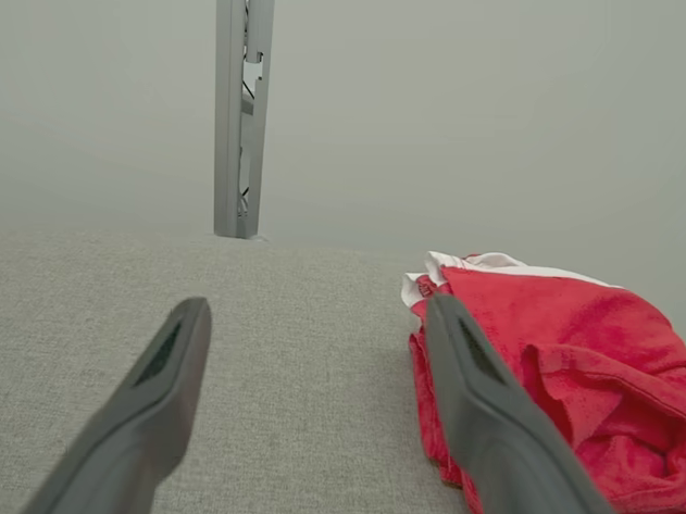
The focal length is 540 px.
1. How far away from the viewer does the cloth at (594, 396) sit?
0.22 m
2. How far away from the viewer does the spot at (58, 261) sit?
0.40 m
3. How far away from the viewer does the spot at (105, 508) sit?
0.06 m
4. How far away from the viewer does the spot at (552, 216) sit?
0.84 m
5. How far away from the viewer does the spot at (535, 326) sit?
0.27 m
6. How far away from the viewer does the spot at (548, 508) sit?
0.07 m
